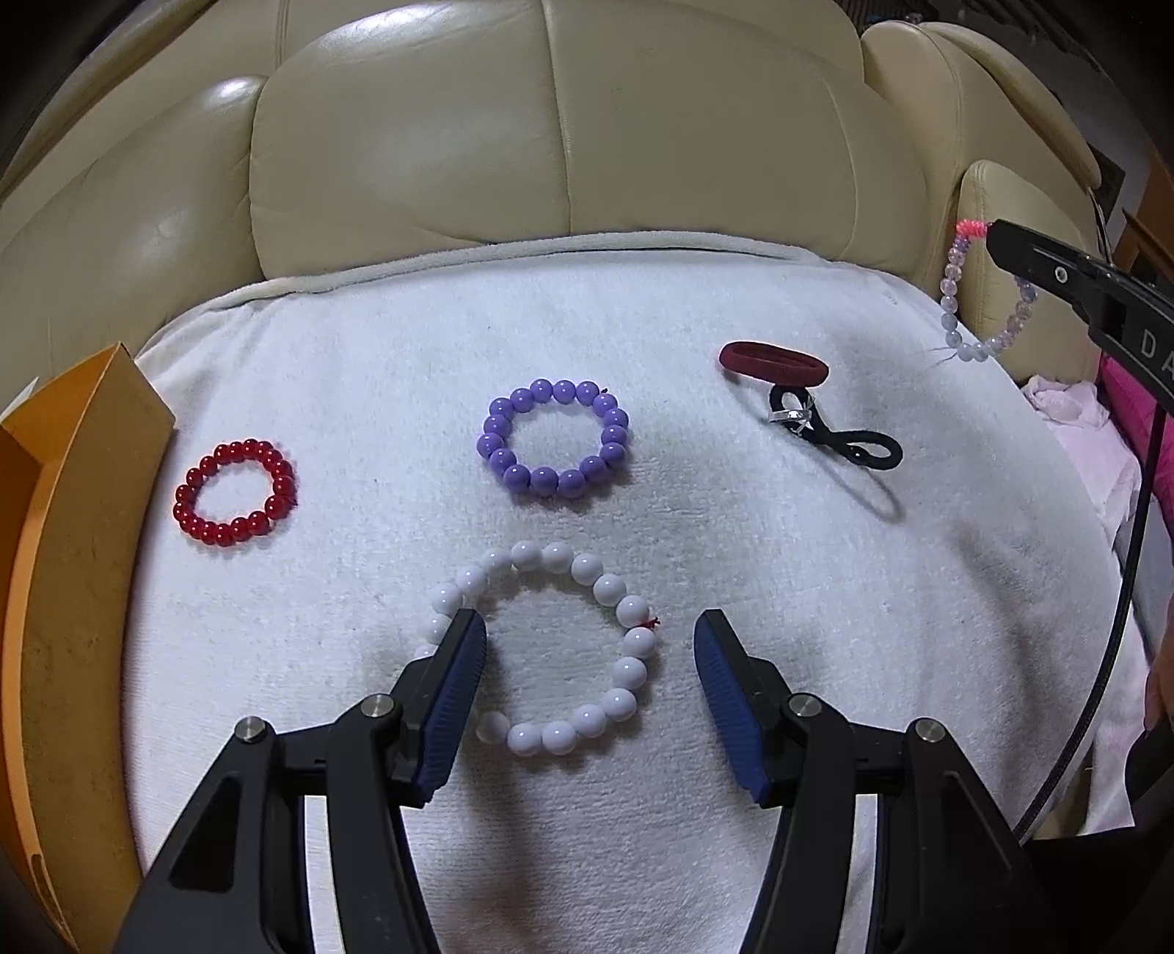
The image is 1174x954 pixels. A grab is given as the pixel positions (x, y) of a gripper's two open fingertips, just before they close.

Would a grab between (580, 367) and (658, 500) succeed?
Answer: No

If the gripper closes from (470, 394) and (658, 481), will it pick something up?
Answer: Yes

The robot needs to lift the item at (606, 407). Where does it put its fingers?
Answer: [[464, 409], [655, 466]]

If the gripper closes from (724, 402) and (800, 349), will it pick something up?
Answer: Yes

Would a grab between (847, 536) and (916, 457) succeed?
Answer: No

